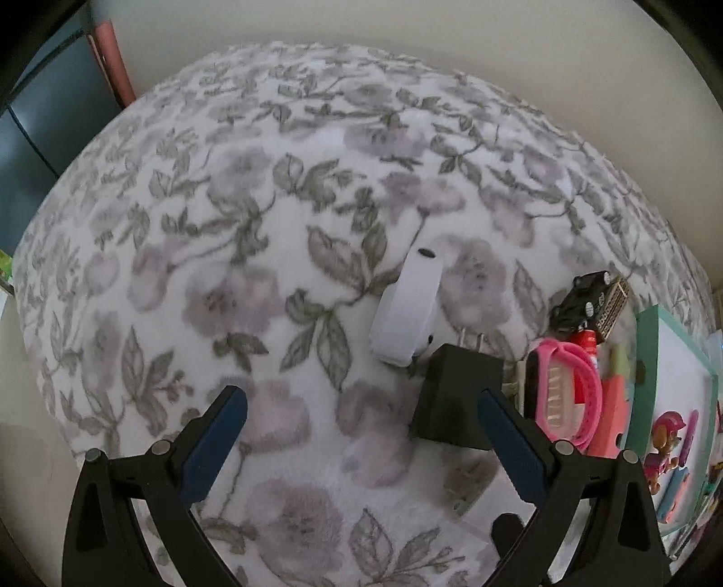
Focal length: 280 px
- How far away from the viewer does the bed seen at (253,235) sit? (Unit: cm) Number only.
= 18.3
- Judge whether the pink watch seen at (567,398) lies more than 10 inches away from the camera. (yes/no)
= No
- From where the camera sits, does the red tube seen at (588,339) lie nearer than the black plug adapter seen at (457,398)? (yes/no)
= No
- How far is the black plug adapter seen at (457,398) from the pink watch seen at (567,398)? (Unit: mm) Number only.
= 76
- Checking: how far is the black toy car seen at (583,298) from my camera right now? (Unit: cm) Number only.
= 15.2
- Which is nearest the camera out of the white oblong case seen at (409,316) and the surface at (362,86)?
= white oblong case seen at (409,316)
